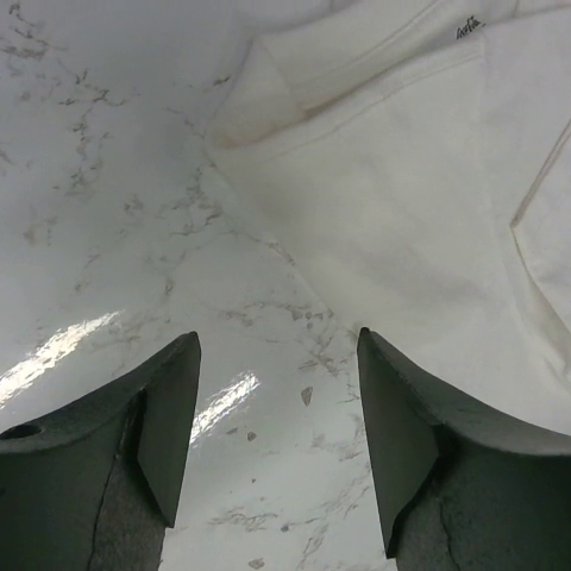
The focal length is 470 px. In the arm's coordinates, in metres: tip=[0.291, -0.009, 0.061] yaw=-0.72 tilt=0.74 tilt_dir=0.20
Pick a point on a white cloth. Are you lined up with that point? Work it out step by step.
White cloth: pixel (437, 159)
Spot straight below the gripper: (217, 299)
Error right in the image: about 0.115 m
Error up in the image: about 0.053 m
Image right, in the arm's axes = (cos(yaw), sin(yaw)) = (cos(-0.72), sin(-0.72)) = (0.752, -0.659)
Image up, in the arm's axes = (-sin(yaw), cos(yaw)) = (0.659, 0.752)
Move = error right * image right + error up * image up = 0.115 * (0.752, -0.659) + 0.053 * (0.659, 0.752) = (0.121, -0.036) m
New position = tip + move = (0.291, -0.009) + (0.121, -0.036) = (0.412, -0.045) m
Length of the move = sqrt(0.121^2 + (-0.036)^2) = 0.126 m
Lined up (within 0.02 m)? 0.126 >= 0.02, so no
